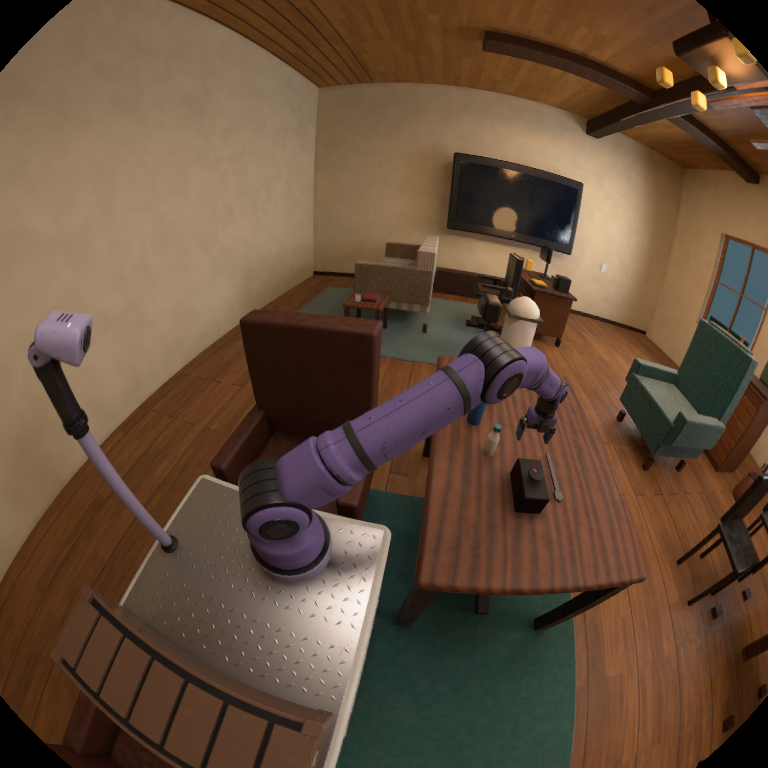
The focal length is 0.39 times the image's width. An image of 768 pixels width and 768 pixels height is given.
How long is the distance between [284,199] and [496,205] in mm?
3702

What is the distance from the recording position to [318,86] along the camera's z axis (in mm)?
3704

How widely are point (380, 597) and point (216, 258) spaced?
381.9 centimetres

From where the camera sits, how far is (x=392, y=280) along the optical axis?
3.408 meters

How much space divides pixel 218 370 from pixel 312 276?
3.888 metres

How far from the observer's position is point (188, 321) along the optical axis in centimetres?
285.4

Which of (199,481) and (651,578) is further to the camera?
(651,578)

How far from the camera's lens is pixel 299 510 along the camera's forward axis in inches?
17.55

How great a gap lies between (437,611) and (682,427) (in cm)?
226.1

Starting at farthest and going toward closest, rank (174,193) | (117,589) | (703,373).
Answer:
(174,193), (703,373), (117,589)

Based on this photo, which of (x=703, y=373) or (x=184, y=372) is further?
(x=184, y=372)

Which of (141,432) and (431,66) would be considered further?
(431,66)

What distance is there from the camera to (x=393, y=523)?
5.351 feet

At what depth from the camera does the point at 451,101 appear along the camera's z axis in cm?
367.0

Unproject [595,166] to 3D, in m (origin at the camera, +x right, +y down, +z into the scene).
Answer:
(4.157, -4.275, 3.679)

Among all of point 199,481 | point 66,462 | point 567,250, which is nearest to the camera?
point 199,481

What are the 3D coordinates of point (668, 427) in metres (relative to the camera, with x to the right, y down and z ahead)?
(2.351, 0.359, 1.645)

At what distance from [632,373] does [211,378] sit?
4323 millimetres

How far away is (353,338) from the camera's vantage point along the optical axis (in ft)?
3.666

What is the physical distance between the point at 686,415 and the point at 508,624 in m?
2.075

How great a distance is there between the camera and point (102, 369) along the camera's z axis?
1.777 m

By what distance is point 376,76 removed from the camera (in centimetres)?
333.8

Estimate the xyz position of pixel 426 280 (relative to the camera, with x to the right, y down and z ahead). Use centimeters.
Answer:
(49.9, -121.5, 333.1)
